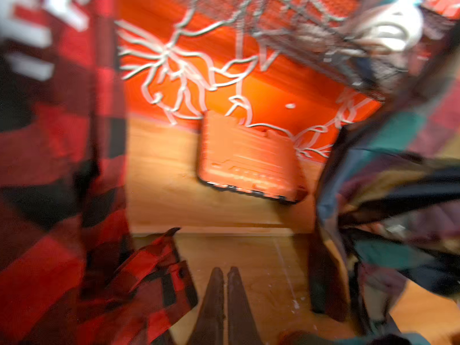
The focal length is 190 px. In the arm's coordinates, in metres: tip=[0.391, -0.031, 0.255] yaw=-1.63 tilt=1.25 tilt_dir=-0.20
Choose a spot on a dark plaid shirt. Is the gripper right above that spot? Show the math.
Dark plaid shirt: pixel (50, 279)
Spot straight below the gripper: (163, 325)
Error right in the picture: about -0.084 m
Error up in the picture: about 0.001 m
Picture right, in the arm's axes = (cos(yaw), sin(yaw)) = (cos(-1.63), sin(-1.63)) = (-0.059, -0.998)
Picture up, in the arm's axes = (-sin(yaw), cos(yaw)) = (0.998, -0.059)
Move = error right * picture right + error up * picture up = -0.084 * (-0.059, -0.998) + 0.001 * (0.998, -0.059) = (0.006, 0.084) m
Target = tip + move = (0.391, -0.031) + (0.006, 0.084) = (0.397, 0.053) m
Length of the move = sqrt(0.006^2 + 0.084^2) = 0.084 m
Lined up (within 0.02 m)? 0.084 >= 0.02, so no
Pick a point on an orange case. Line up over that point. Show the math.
Orange case: pixel (247, 161)
Spot straight below the gripper: (163, 325)
Error right in the picture: about 0.122 m
Error up in the picture: about 0.278 m
Picture right, in the arm's axes = (cos(yaw), sin(yaw)) = (cos(-1.63), sin(-1.63)) = (-0.059, -0.998)
Picture up, in the arm's axes = (-sin(yaw), cos(yaw)) = (0.998, -0.059)
Move = error right * picture right + error up * picture up = 0.122 * (-0.059, -0.998) + 0.278 * (0.998, -0.059) = (0.270, -0.138) m
Target = tip + move = (0.391, -0.031) + (0.270, -0.138) = (0.661, -0.169) m
Length of the move = sqrt(0.270^2 + (-0.138)^2) = 0.303 m
Lined up before the move (within 0.02 m)? 0.303 >= 0.02, so no
